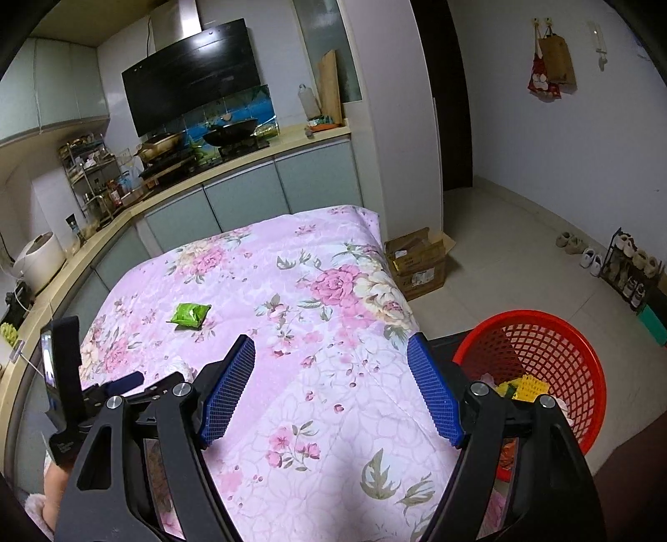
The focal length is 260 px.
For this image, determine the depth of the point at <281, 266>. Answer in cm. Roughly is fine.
41 cm
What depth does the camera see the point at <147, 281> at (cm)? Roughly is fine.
48 cm
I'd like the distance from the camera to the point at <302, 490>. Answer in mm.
152 mm
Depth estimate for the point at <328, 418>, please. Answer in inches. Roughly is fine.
8 in
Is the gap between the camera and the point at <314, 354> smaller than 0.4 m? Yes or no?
Yes
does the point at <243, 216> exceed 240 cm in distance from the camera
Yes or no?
No
